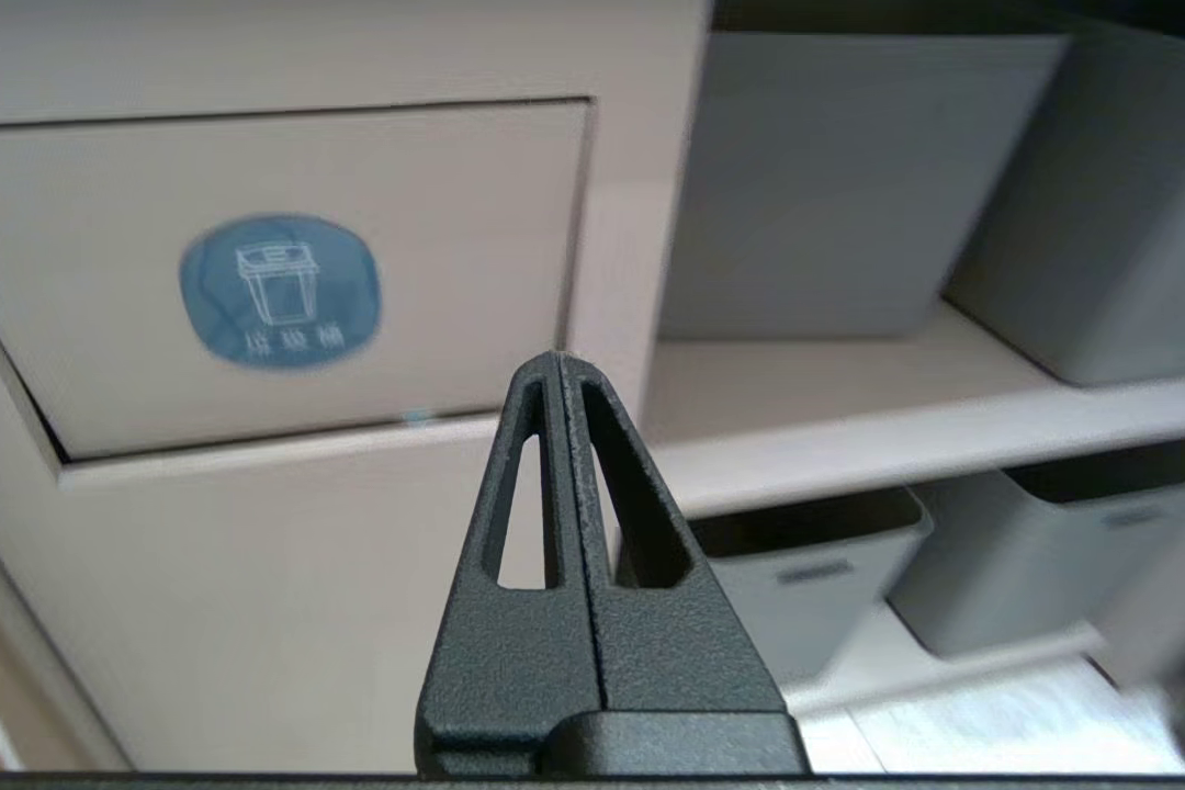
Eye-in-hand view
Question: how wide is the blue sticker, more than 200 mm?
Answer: no

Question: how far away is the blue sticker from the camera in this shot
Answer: ~367 mm

